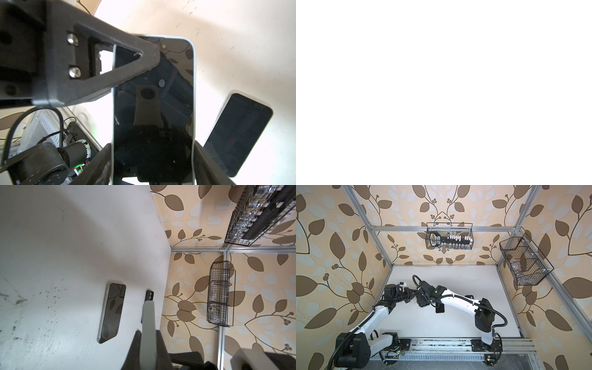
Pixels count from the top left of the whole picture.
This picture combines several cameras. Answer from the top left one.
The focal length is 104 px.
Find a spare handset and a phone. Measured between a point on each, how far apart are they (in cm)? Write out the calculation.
Spare handset: at (236, 136), depth ≈ 20.4 cm
Phone: at (153, 104), depth ≈ 8.8 cm
Difference in the image plane ≈ 18.1 cm
Depth difference = 20.4 − 8.8 = 11.6 cm
Total distance = √(difference in the image plane² + depth difference²) = √(18.1² + 11.6²) = 21.5 cm
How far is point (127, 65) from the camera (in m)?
0.082
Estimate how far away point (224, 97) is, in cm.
22.3
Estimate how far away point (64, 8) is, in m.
0.067
